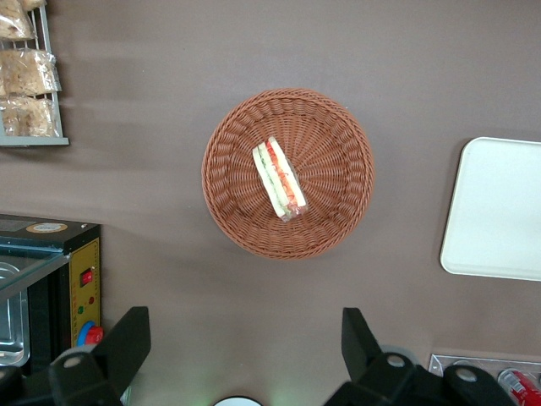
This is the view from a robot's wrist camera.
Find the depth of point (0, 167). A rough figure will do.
Point (0, 167) sits about 0.61 m away.

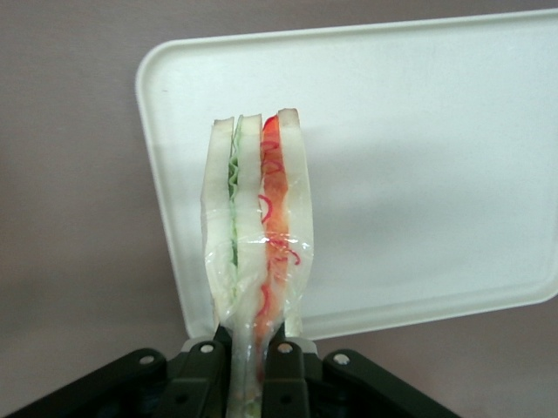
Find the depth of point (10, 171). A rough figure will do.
Point (10, 171) sits about 0.26 m away.

